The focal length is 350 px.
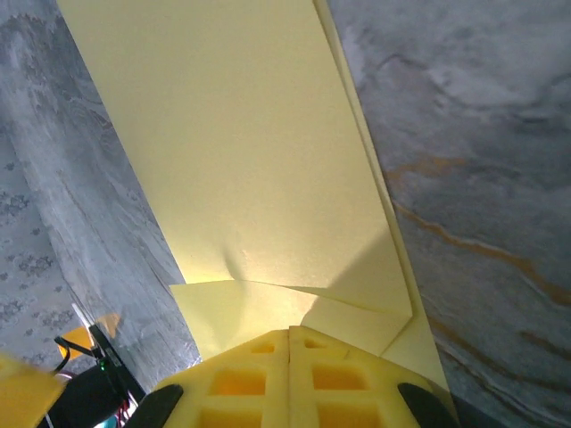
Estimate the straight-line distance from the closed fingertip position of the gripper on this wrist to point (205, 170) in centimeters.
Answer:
5.4

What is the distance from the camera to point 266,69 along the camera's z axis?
6.9cm

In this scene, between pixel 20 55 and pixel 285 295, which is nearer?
pixel 285 295

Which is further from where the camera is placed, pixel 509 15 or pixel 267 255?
pixel 267 255

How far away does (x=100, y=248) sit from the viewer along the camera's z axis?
0.872 feet

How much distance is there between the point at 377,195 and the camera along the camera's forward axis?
0.060 meters

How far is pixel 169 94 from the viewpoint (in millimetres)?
102

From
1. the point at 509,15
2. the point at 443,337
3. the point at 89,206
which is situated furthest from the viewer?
the point at 89,206

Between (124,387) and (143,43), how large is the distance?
413 mm

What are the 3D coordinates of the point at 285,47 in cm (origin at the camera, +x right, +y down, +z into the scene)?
(0.0, -3.1, 6.3)

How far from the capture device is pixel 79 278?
1.416 ft

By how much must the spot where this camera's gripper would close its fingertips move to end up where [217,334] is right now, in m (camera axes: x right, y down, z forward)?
(-0.028, 0.012, 0.043)

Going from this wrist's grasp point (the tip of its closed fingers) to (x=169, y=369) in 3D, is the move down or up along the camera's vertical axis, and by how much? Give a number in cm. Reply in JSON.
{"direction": "down", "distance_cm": 6.6}

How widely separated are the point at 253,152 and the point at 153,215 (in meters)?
0.083

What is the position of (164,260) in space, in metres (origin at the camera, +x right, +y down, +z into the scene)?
(-0.056, 0.021, 0.158)

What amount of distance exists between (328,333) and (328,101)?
0.174 feet

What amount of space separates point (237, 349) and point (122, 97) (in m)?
0.103

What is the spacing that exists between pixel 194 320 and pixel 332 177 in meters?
0.111

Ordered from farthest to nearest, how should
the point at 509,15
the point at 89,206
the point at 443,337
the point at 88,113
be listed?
the point at 89,206 → the point at 88,113 → the point at 443,337 → the point at 509,15

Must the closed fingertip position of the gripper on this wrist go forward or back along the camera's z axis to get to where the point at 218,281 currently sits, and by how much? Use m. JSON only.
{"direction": "forward", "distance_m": 0.026}

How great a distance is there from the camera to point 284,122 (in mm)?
70

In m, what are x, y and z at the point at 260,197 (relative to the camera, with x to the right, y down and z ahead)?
(-0.006, -0.004, 0.085)

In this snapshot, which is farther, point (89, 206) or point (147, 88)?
point (89, 206)

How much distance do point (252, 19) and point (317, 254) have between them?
49 mm

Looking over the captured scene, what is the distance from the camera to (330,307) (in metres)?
0.079

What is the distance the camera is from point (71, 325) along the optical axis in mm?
666

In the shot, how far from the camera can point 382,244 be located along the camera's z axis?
0.204ft
